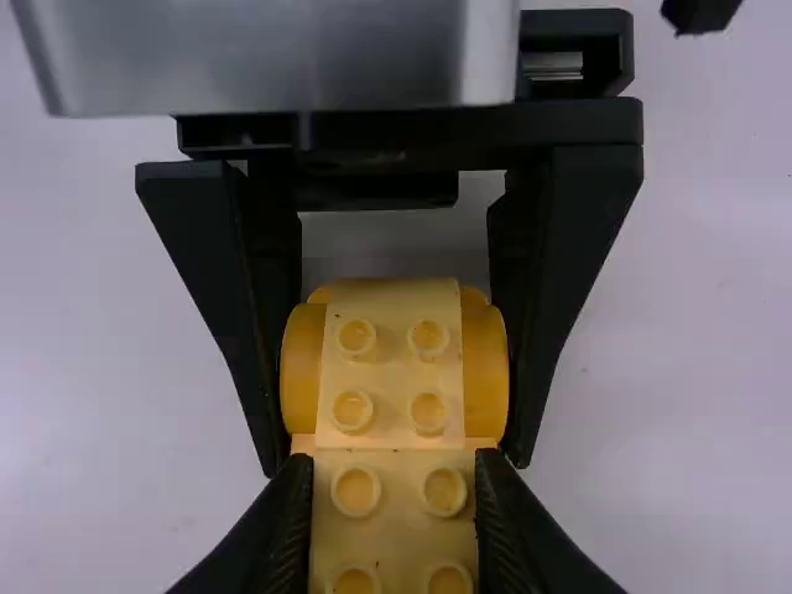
How far do the arm's fingertips sit from the yellow block at (x=401, y=530)?
0.9 cm
